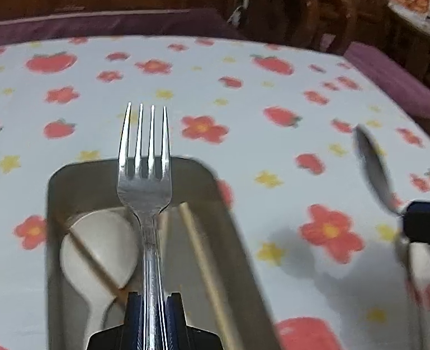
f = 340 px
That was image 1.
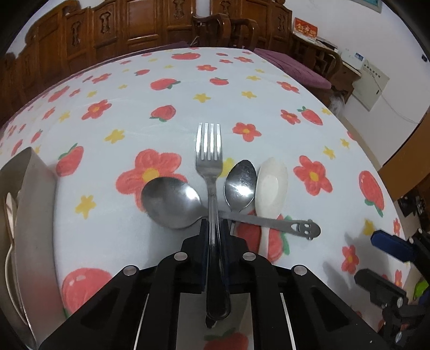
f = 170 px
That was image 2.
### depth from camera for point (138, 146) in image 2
167 mm

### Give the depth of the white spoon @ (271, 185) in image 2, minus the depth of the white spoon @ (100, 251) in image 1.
-76 mm

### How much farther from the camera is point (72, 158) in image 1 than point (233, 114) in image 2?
109 mm

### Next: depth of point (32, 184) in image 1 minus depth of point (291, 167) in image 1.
-97 mm

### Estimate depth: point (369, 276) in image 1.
287 mm

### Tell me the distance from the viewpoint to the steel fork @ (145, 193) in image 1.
159 mm

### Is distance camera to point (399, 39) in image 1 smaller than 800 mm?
no

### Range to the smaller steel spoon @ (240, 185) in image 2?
144 mm

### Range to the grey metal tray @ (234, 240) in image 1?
225 mm

